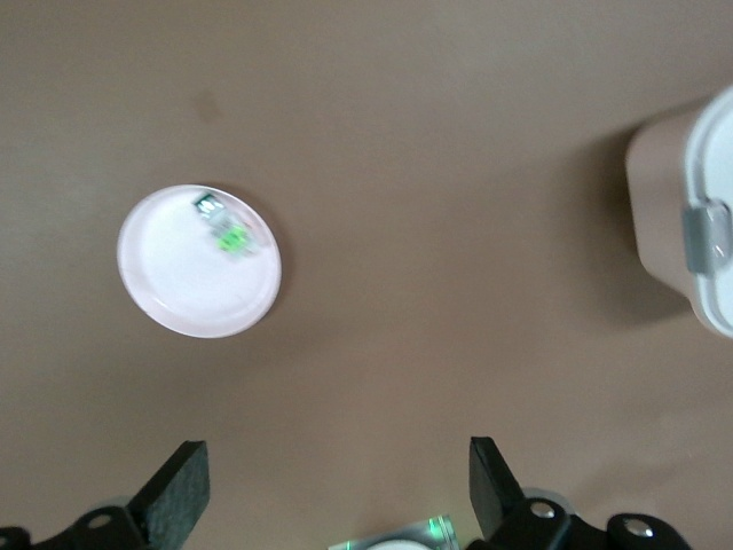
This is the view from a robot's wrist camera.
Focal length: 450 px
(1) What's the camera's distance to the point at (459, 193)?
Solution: I'd say 52.5 cm.
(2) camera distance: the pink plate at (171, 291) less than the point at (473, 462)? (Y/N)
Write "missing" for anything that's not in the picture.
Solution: N
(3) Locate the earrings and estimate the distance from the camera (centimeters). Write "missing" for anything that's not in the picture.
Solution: missing
